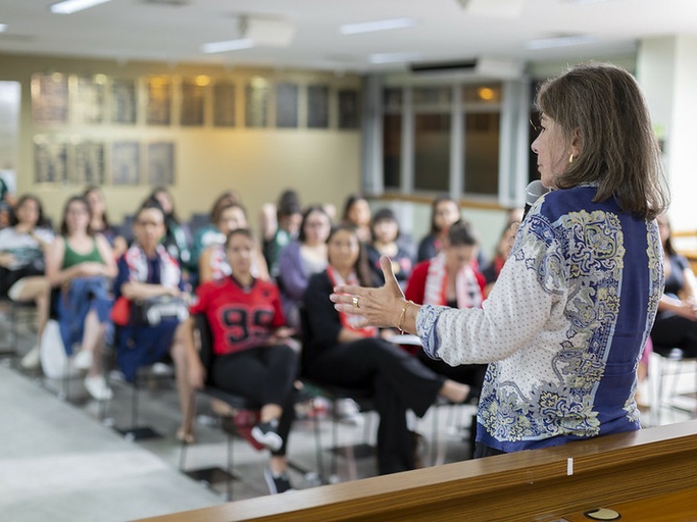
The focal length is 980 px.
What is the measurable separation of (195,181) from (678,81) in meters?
6.19

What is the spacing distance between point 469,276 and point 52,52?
25.7ft

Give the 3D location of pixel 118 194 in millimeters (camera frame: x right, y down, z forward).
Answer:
(-2848, -829, 12124)

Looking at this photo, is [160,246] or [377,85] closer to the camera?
[160,246]

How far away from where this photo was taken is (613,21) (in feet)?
26.3

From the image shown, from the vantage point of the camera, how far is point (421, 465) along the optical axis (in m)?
4.83

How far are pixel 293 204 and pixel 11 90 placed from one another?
5.28 metres

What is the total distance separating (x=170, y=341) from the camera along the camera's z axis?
5554 millimetres

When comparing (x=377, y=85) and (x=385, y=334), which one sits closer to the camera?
(x=385, y=334)

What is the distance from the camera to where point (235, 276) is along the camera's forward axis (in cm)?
481

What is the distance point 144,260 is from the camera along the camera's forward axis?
5.82 meters

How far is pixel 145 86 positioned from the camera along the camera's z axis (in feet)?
39.7

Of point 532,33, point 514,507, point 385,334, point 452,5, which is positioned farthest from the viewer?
point 532,33

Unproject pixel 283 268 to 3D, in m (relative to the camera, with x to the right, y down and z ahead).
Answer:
(-0.40, 0.05, 6.02)

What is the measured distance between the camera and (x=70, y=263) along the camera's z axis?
21.0 feet

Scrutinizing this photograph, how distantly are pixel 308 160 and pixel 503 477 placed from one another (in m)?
11.9

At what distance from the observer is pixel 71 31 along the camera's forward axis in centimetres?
876

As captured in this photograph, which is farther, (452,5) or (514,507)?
(452,5)

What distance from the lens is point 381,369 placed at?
4.36m

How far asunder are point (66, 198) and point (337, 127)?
12.8ft

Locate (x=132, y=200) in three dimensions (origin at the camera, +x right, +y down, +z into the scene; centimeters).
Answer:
(-271, -76, 1225)

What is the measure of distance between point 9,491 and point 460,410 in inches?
108

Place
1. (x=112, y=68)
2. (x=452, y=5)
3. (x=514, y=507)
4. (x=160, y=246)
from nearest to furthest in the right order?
(x=514, y=507) < (x=160, y=246) < (x=452, y=5) < (x=112, y=68)
